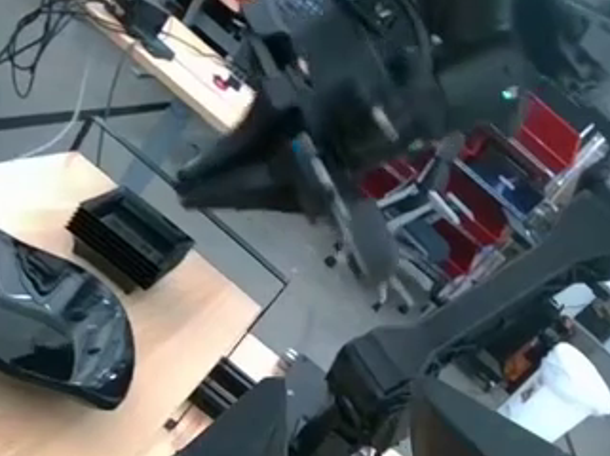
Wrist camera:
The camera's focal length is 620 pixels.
Is the gripper going to be short of the black dish @ (37, 312) even after moving 0.2m in the direction it points? Yes or no? No.
Whether the black dish @ (37, 312) is to the gripper's right. Yes or no? No.
